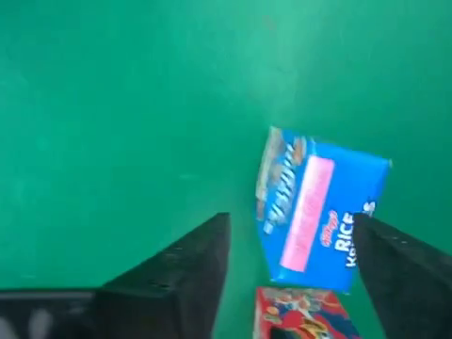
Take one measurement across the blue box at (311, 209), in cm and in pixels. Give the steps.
Actual size ≈ 6.9 cm
Edge pixels: (290, 284), (331, 143)
Size in pixels = √((331 - 290)² + (284 - 143)²) = 147 px
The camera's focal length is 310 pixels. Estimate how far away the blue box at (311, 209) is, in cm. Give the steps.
Distance = focal length × actual size / size in pixels = 310 × 6.9 / 147 = 14.6 cm
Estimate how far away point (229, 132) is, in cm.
25.1
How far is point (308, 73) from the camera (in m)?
0.25
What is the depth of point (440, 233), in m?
0.30
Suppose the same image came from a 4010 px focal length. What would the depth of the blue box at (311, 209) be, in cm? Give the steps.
Distance = focal length × actual size / size in pixels = 4010 × 6.9 / 147 = 188.2 cm
